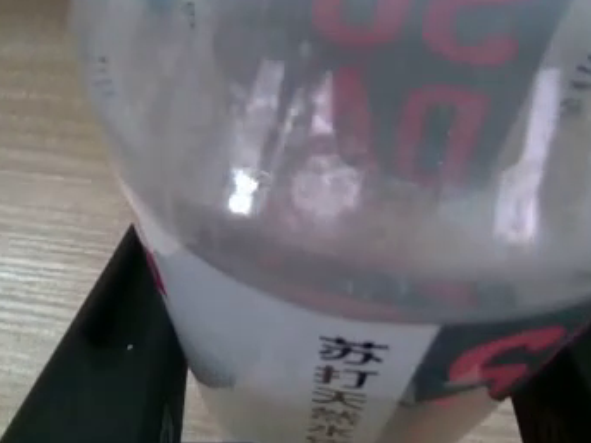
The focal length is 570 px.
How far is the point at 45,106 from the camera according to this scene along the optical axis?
0.806ft

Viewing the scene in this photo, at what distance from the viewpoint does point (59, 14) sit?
0.267 m

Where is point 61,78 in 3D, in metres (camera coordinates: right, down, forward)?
(-0.107, -0.065, 0.252)

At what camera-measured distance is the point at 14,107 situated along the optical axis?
24.5 centimetres

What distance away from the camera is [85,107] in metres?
0.246

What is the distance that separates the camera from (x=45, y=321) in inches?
8.22

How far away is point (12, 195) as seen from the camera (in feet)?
0.749

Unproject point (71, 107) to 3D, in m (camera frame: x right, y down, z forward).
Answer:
(-0.099, -0.051, 0.246)

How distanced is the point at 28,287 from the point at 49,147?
62 millimetres

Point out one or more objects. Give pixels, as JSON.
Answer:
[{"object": "bottle", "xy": [423, 119]}]

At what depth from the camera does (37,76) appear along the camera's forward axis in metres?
0.252

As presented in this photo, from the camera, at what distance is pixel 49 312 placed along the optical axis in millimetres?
210
